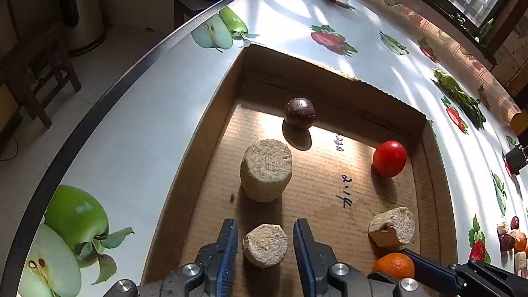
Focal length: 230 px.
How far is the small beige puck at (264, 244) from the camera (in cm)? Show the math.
Real size ≈ 2.3 cm
Endpoints: (254, 228), (277, 264)
Size in pixels = √((277 - 254)² + (264 - 228)²) = 43 px
Depth = focal length × real size / size in pixels = 230 × 2.3 / 43 = 12.3 cm
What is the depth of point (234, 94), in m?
0.18
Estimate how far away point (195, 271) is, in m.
0.08
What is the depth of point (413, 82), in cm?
30.8
